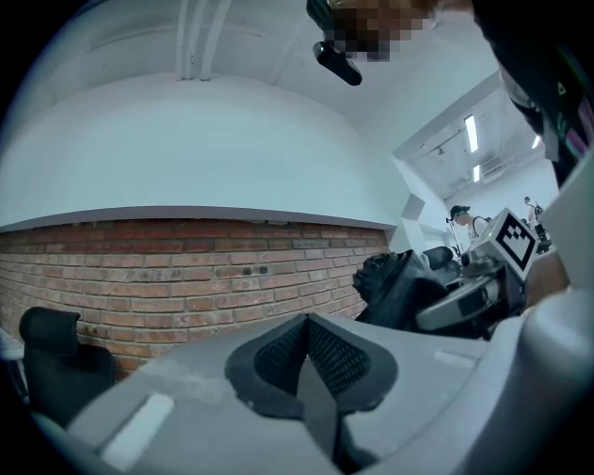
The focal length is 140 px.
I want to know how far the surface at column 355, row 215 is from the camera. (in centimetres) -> Roughly 78.7 cm from the viewpoint.
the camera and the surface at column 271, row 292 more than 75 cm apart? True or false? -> false
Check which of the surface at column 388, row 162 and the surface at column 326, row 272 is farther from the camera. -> The surface at column 388, row 162 is farther.
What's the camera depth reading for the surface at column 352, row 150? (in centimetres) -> 112.0 cm from the camera.
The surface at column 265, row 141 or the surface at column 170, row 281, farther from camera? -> the surface at column 265, row 141
